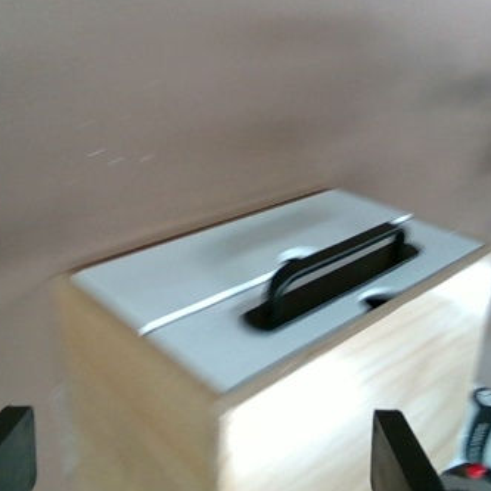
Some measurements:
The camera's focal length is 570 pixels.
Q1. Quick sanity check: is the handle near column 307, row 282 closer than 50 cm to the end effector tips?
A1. Yes

